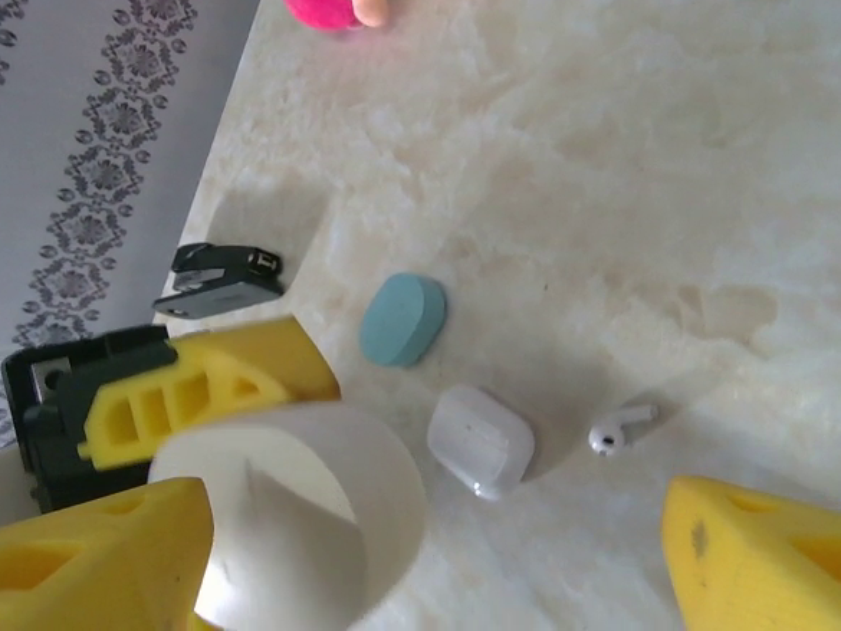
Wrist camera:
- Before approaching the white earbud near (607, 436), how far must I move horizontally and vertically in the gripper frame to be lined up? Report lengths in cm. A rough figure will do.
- 8 cm to the right, then 9 cm down
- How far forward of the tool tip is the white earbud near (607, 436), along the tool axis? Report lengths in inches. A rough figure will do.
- 5 in
